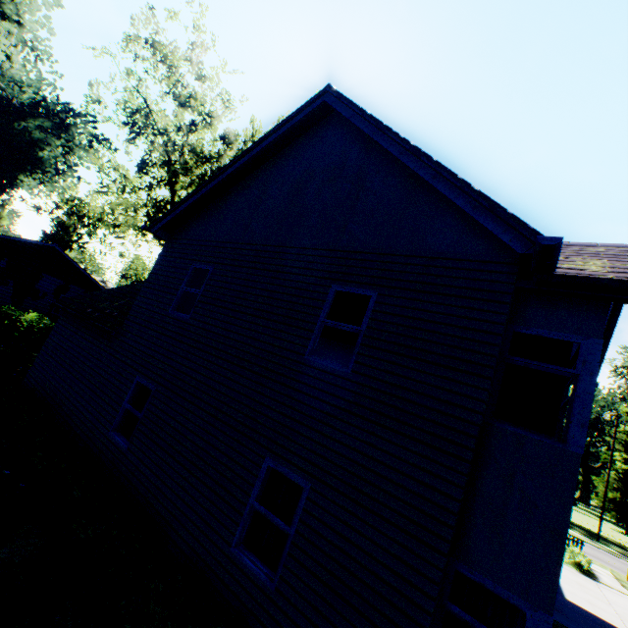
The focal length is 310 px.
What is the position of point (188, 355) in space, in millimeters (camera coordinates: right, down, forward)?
(-3131, 1044, 7859)

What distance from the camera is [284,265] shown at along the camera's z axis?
24.2ft

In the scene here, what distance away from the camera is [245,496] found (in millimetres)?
5633

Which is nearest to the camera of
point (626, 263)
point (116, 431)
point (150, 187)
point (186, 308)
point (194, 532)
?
point (626, 263)

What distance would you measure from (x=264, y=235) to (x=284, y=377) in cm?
391

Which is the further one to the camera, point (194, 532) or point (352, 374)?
point (194, 532)

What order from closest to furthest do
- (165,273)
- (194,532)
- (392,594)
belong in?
(392,594) → (194,532) → (165,273)

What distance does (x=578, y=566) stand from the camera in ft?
55.2

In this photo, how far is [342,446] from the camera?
509cm

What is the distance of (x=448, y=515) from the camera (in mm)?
4078

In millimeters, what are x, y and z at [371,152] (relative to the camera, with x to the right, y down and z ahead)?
(1339, -3765, 7324)

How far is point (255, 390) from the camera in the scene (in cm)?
641

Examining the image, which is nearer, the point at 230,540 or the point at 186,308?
the point at 230,540

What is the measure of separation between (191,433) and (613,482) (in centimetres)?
7815

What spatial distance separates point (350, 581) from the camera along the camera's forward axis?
4.35 m

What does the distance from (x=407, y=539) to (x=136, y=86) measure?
33.6 meters

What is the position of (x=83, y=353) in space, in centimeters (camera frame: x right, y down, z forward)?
(-778, 134, 1062)

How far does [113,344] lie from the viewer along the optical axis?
32.4 ft

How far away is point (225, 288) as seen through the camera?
813cm

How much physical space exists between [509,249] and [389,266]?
194cm

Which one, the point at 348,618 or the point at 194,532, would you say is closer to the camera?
the point at 348,618

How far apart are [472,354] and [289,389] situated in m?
3.23

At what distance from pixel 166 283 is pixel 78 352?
4.43 meters
